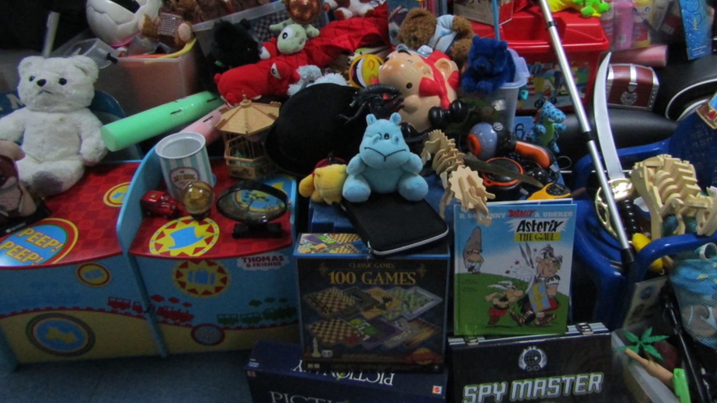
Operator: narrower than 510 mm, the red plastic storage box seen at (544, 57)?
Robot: Yes.
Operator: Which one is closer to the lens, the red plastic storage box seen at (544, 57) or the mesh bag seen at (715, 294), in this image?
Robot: The closer one is the mesh bag.
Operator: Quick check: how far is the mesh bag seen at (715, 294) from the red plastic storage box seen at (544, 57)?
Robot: Looks like 723 mm.
